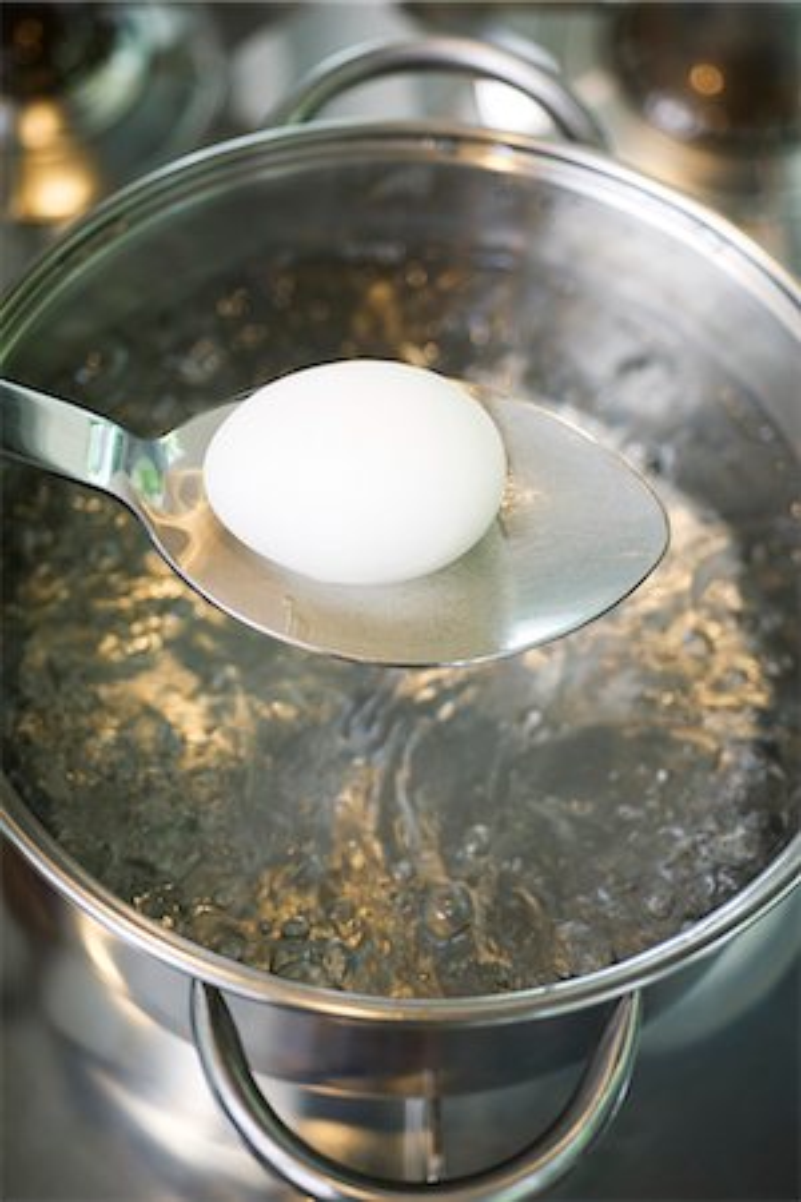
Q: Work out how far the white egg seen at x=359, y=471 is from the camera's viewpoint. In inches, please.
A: I'd say 20.0 in.
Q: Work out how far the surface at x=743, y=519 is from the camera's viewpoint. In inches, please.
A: I'd say 24.4 in.
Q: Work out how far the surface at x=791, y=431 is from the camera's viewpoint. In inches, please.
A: I'd say 24.2 in.
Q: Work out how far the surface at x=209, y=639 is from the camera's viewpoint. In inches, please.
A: I'd say 23.3 in.
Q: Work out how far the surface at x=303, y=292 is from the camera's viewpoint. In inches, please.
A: I'd say 25.4 in.
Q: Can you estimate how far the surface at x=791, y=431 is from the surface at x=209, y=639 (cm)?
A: Somewhere around 15.3 cm.
